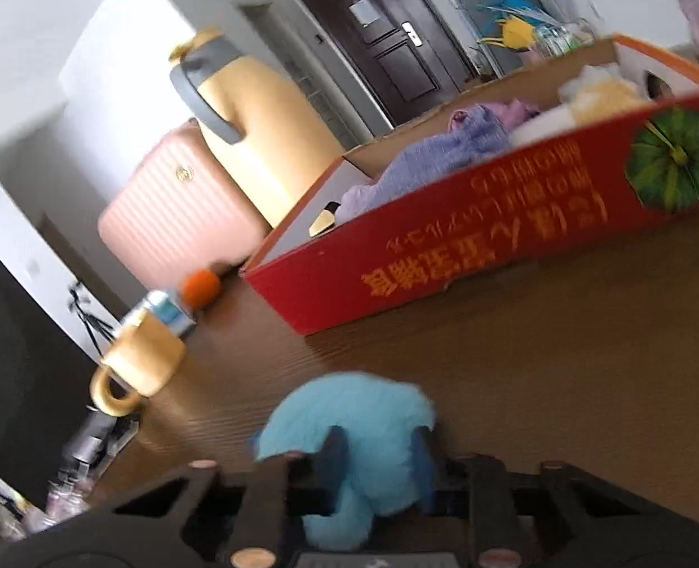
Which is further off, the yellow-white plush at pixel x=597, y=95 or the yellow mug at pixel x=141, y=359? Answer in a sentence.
My answer is the yellow mug.
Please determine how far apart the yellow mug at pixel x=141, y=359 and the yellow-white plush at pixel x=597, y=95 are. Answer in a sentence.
That's roughly 21.0 inches.
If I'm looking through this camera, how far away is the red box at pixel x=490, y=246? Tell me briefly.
About 8.8 inches.
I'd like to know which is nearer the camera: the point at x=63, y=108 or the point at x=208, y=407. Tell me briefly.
The point at x=208, y=407, it seems.
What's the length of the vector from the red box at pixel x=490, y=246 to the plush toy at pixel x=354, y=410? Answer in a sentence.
I'd say 5.0 inches.
